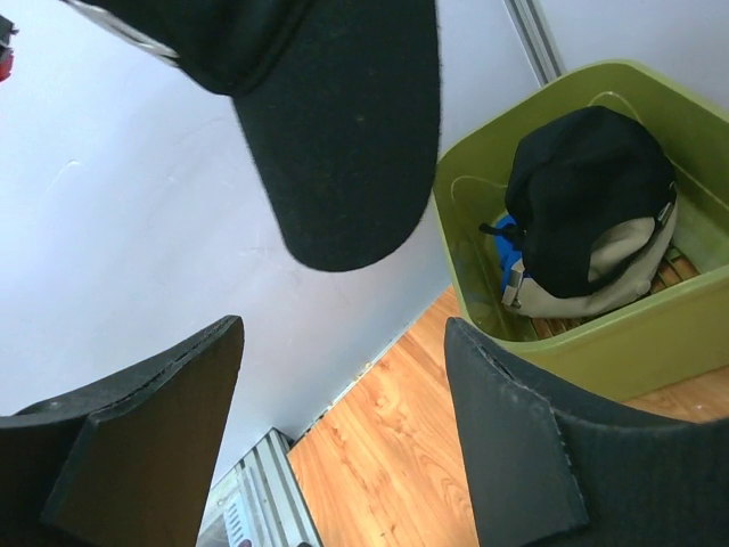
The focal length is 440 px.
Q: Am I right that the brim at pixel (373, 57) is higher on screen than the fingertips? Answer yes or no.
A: Yes.
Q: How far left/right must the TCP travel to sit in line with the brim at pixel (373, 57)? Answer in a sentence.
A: For the fingers to line up with the brim at pixel (373, 57), the hand should shift 1.0 cm to the right.
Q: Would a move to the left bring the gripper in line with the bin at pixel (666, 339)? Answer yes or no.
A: No
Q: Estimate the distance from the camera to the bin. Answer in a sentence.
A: The bin lies at roughly 35.2 cm from the camera.
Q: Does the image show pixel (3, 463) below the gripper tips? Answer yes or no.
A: Yes.
